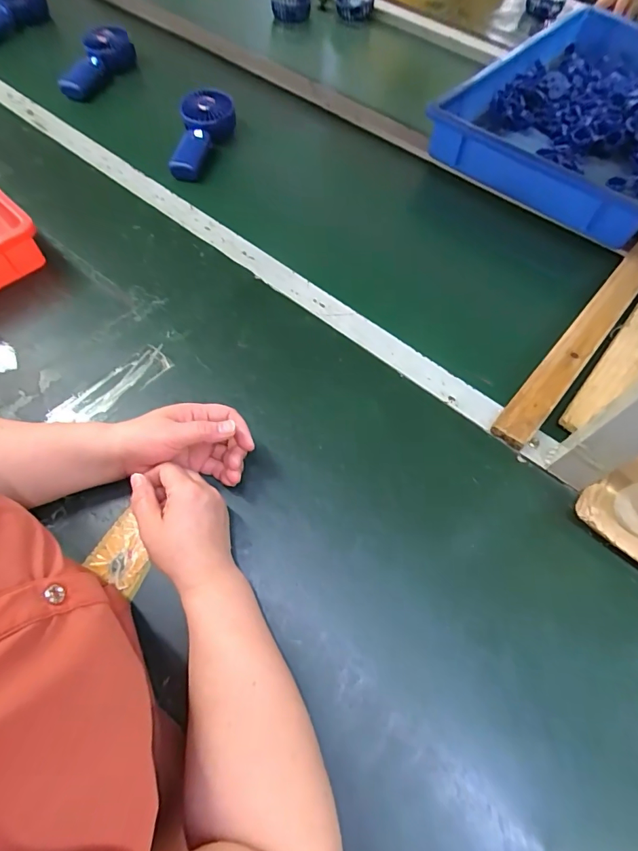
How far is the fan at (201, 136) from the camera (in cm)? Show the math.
Endpoints: (213, 89), (194, 182)
True size: about 15.2 cm
Size in the image = sqrt((213 - 194)^2 + (182 - 89)^2) = 95 px
Focal length: about 430 px
Depth = focal length * true size / size in the image = 430 * 15.2 / 95 = 68.8 cm
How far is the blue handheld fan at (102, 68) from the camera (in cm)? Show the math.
Endpoints: (59, 88), (129, 37)
True size: about 15.8 cm
Size in the image = sqrt((129 - 59)^2 + (88 - 37)^2) = 87 px
Depth = focal length * true size / size in the image = 430 * 15.8 / 87 = 78.1 cm
